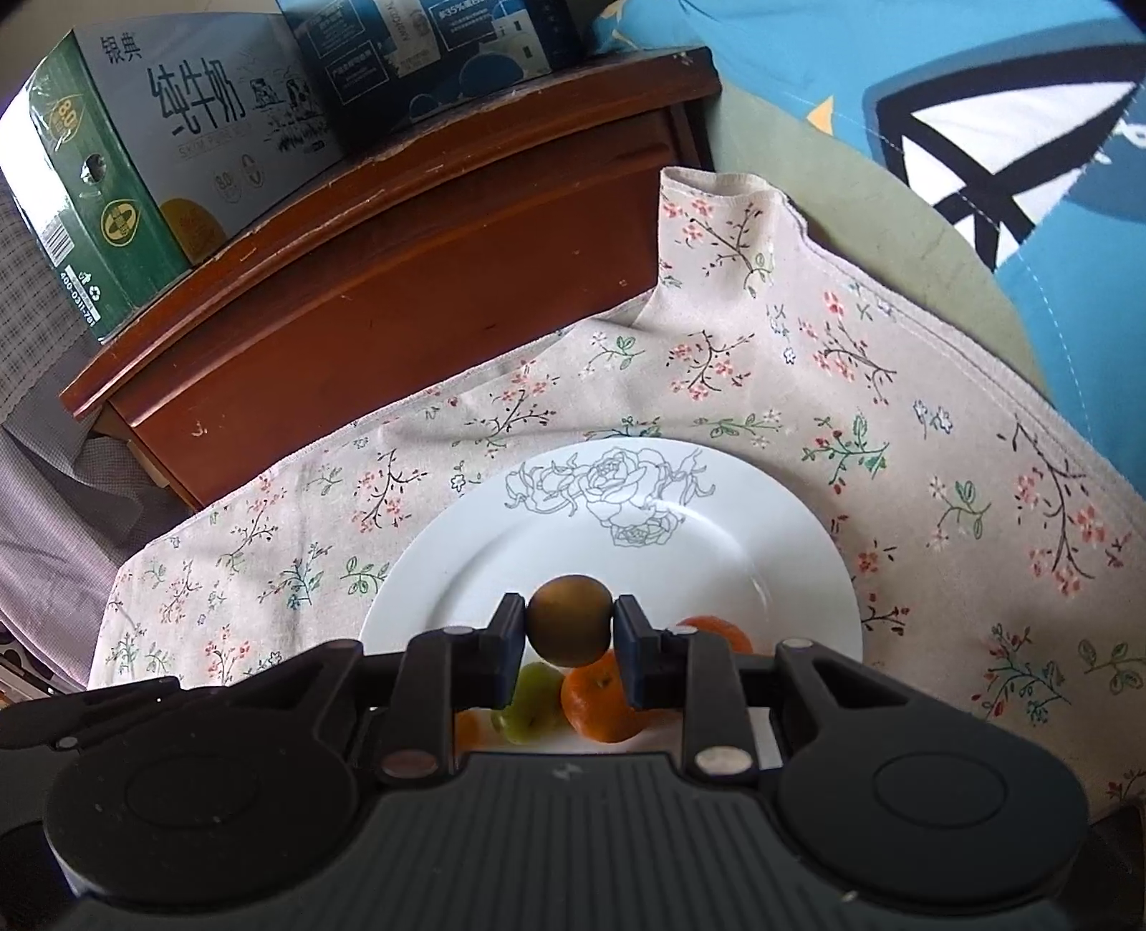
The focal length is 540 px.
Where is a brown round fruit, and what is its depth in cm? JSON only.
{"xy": [570, 619], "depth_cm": 13.3}
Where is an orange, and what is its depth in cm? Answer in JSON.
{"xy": [602, 705], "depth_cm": 15.9}
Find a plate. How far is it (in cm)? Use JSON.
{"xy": [716, 523], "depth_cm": 21.2}
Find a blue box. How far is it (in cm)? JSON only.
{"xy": [430, 44], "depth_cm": 34.0}
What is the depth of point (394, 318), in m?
0.304
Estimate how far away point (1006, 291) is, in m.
0.100
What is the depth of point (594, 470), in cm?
24.9
